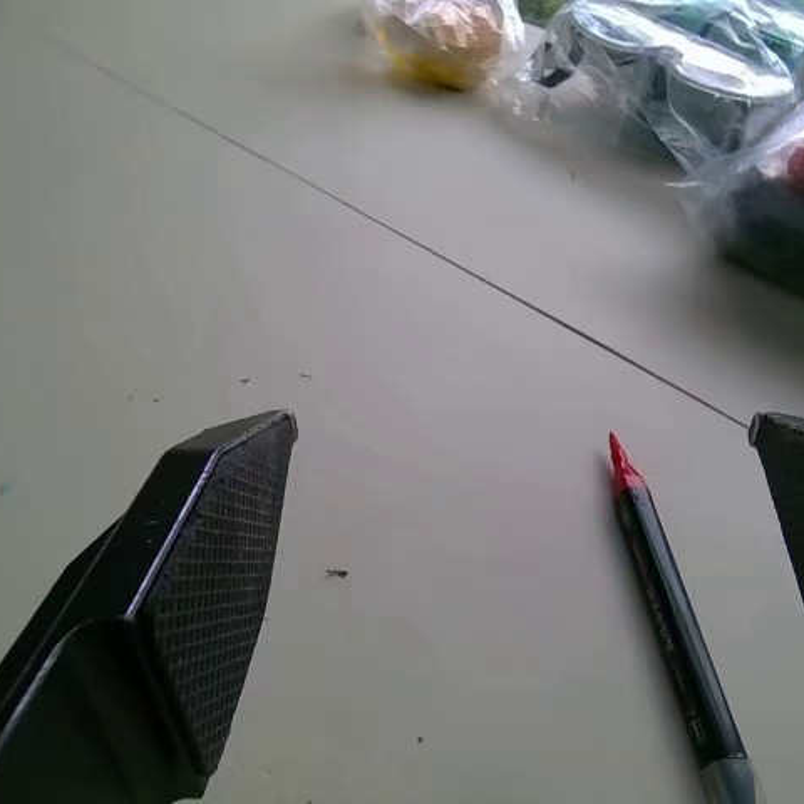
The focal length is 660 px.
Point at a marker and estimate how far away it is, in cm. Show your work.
Pixel: (669, 615)
Edges: (654, 628), (693, 615)
Size in the image = √((693 - 654)² + (628 - 615)²) = 41 px
Physical size ≈ 1.1 cm
Depth = focal length × physical size / size in the image = 660 × 1.1 / 41 = 17.7 cm
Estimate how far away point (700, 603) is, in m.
0.191
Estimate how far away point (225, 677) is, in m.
0.073
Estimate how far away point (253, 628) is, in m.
0.083
